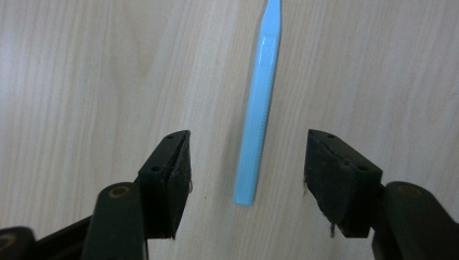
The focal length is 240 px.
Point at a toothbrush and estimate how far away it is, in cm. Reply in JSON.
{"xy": [250, 153], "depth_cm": 14.3}
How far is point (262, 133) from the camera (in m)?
0.143
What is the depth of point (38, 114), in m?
0.167
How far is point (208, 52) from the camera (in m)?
0.151
